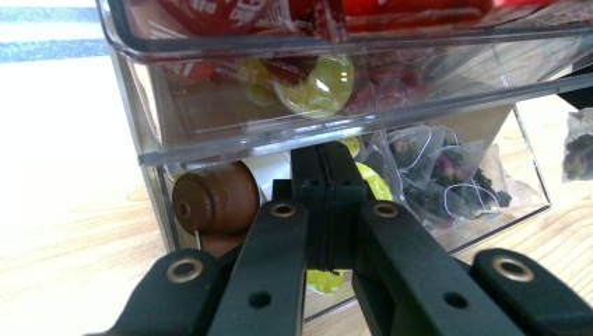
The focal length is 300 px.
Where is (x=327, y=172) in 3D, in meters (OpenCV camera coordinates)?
(0.010, 0.001, 0.095)

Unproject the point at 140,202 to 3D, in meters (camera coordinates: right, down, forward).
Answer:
(-0.128, 0.028, 0.248)

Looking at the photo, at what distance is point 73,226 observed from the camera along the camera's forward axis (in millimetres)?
226

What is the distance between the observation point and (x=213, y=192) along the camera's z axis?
164 millimetres

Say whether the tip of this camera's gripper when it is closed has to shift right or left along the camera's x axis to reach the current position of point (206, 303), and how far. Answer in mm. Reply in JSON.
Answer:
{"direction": "left", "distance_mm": 26}

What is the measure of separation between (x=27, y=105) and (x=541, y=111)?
65.8 cm

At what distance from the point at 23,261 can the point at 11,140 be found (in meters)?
0.118

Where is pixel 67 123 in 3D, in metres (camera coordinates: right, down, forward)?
(-0.214, -0.042, 0.281)

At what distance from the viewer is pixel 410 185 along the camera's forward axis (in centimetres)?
23.9

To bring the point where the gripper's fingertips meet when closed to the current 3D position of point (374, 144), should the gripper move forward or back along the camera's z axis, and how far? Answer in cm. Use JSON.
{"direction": "forward", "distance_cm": 10.6}

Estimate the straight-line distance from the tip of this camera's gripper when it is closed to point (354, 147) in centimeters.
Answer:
9.0

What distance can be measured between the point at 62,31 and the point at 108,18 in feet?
1.395

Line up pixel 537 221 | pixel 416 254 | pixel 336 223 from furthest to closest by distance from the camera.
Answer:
pixel 537 221 > pixel 336 223 > pixel 416 254

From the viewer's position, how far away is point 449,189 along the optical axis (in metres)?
0.236

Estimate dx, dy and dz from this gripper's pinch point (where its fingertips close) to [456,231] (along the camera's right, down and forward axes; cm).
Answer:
(10.7, 4.4, 10.9)

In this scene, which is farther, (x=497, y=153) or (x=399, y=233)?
(x=497, y=153)

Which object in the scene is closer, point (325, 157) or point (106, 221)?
point (325, 157)

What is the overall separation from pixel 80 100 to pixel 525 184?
40.8 cm

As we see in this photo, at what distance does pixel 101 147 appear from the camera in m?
0.272

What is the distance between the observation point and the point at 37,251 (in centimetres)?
21.1

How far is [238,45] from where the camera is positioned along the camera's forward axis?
5.3 centimetres

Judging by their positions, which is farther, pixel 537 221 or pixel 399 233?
pixel 537 221

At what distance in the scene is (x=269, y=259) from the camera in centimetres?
6.2

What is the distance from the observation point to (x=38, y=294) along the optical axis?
0.641 feet

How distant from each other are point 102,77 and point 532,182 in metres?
0.416

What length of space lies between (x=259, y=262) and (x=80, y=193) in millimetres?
246

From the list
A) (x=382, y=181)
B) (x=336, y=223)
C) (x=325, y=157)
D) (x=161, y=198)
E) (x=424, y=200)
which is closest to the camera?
(x=336, y=223)
